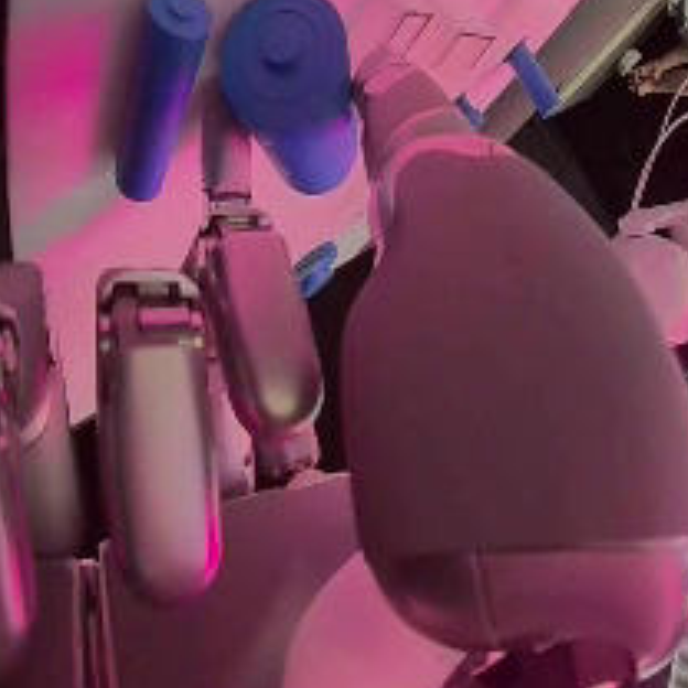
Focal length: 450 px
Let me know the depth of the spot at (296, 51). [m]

0.097 metres.

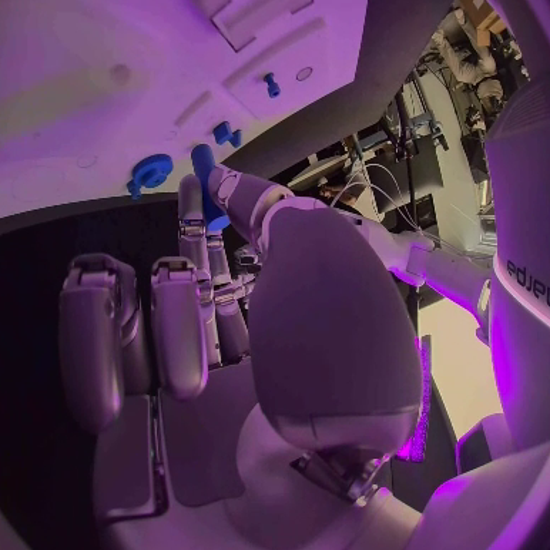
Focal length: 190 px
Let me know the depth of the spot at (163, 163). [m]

0.210 metres.

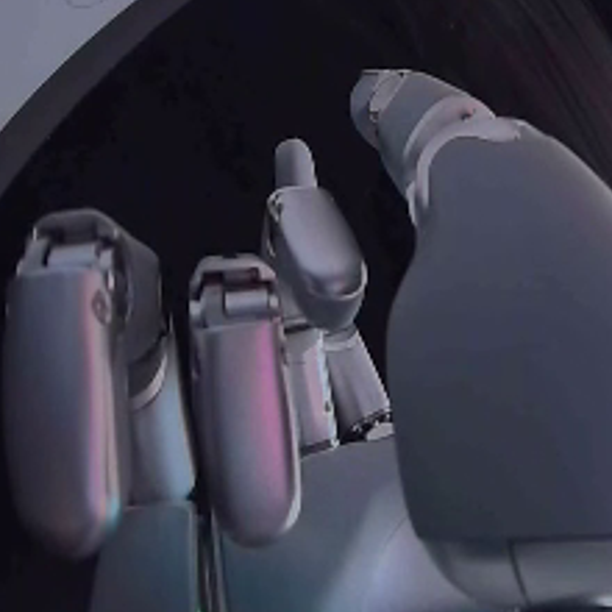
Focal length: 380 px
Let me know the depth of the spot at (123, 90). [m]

0.281 metres.

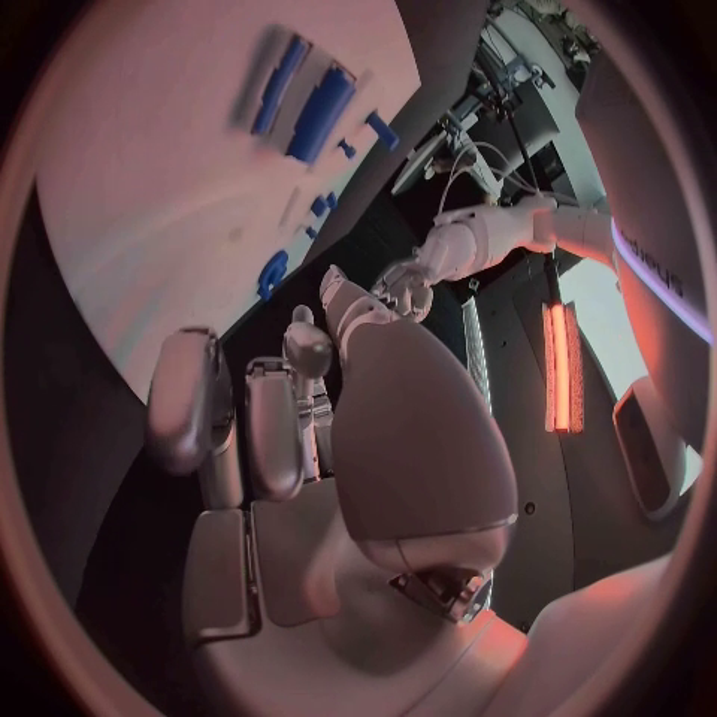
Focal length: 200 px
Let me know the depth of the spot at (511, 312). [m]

2.111 metres.

